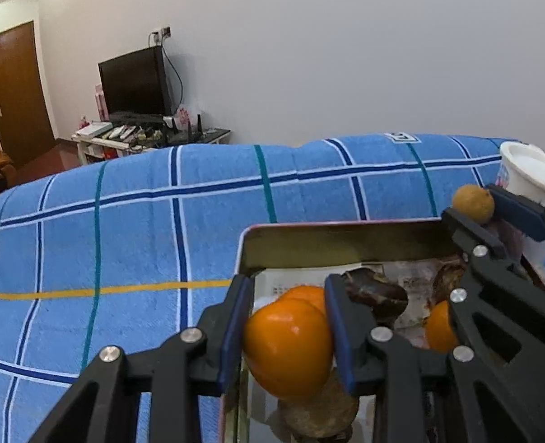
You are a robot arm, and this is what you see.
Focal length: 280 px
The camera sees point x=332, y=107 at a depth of 1125 mm.
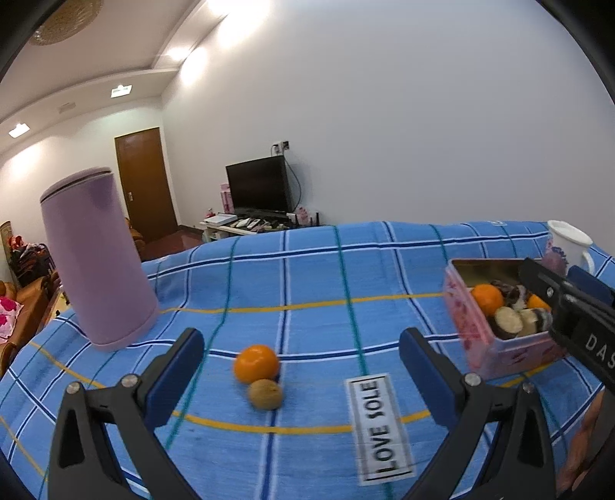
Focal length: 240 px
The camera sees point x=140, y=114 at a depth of 2845 mm.
